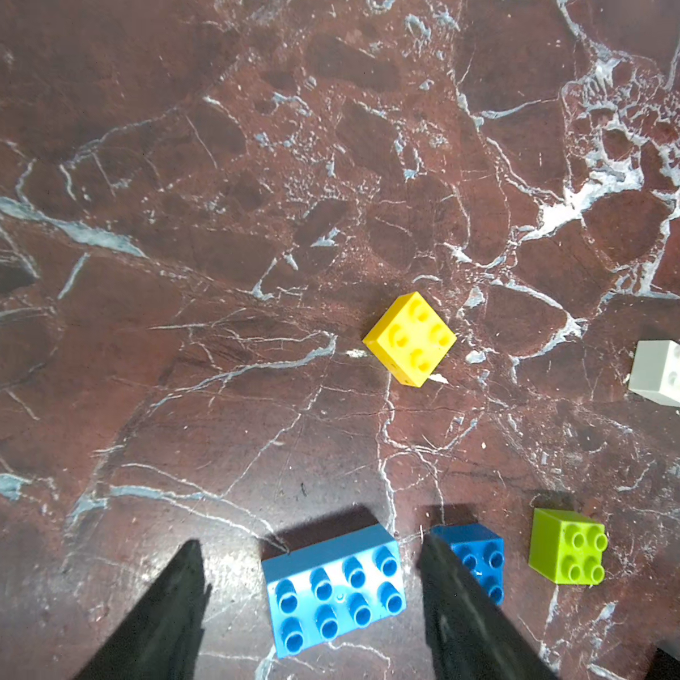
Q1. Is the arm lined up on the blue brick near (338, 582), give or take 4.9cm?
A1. no

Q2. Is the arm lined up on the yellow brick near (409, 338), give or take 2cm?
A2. no

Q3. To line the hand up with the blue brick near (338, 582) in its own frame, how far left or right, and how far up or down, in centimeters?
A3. right 1.2, down 8.2

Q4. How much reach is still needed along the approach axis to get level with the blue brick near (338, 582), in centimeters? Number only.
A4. 4.5

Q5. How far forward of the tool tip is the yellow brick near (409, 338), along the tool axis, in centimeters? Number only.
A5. 10.0

